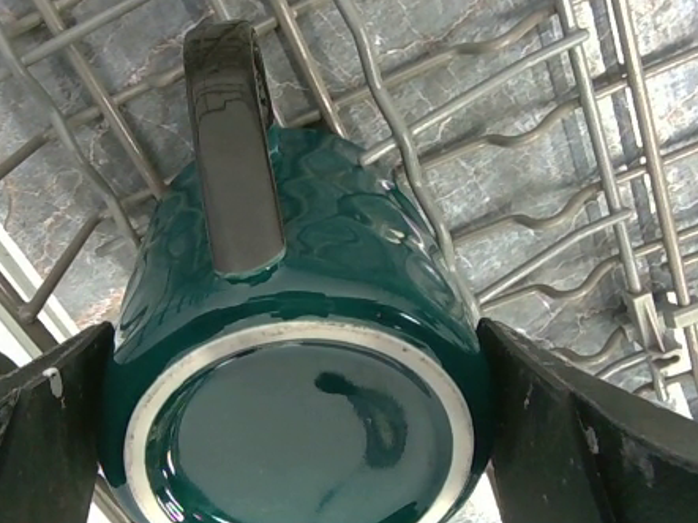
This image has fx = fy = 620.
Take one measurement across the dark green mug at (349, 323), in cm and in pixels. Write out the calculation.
True size: about 7.5 cm
Endpoints: (134, 272), (478, 354)
Size in pixels = sqrt((478 - 134)^2 + (354 - 272)^2) = 354 px
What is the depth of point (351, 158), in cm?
16.3
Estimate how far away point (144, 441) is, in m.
0.08
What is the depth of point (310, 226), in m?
0.12
